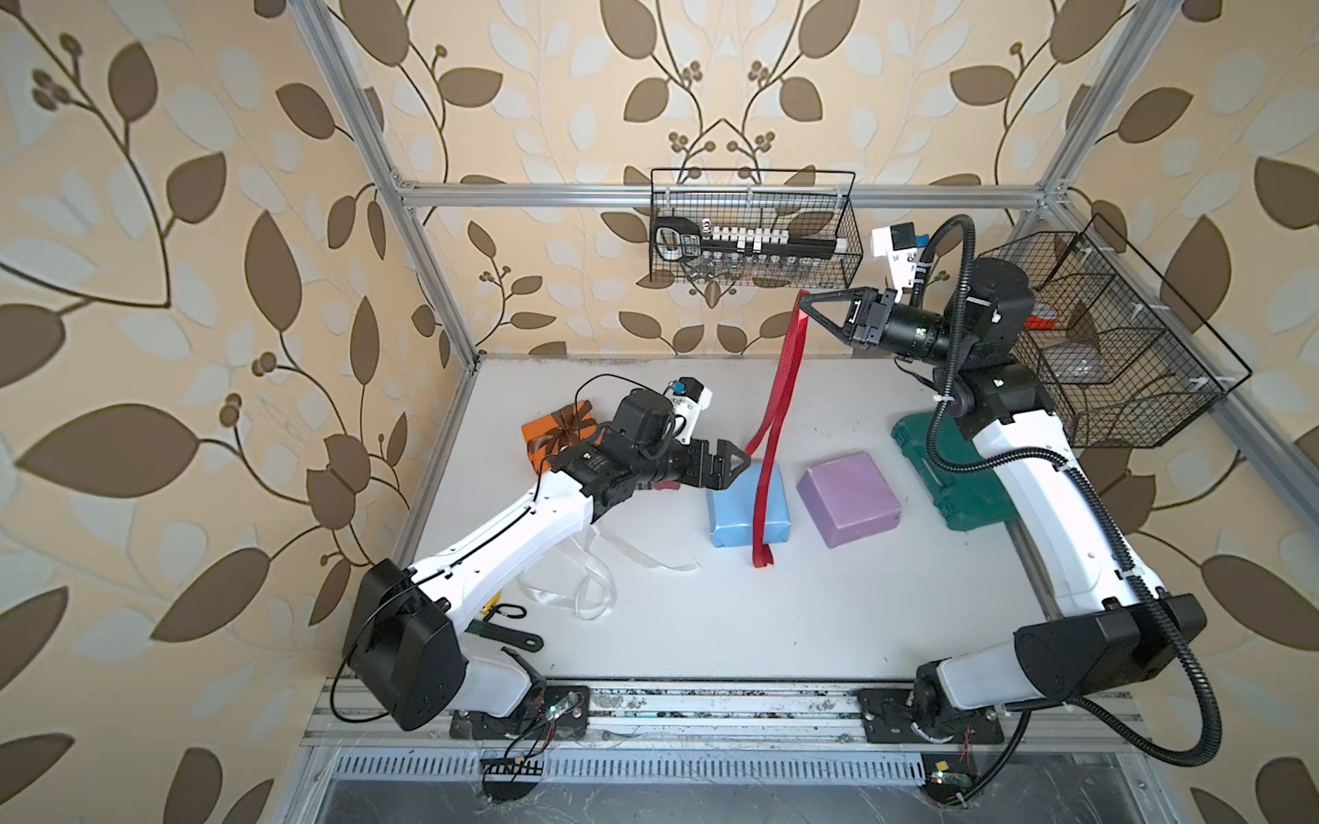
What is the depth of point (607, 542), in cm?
92.7
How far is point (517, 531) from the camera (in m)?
0.495
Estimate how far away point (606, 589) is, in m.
0.868
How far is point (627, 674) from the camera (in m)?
0.794
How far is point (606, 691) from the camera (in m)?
0.784
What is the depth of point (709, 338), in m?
1.224
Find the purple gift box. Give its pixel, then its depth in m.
(848, 498), 0.902 m
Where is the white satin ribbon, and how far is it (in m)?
(593, 592), 0.870 m
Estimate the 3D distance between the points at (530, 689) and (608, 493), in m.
0.299
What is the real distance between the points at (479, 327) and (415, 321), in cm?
18.5
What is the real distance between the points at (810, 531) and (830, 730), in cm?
31.4
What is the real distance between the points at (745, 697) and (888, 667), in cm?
23.4
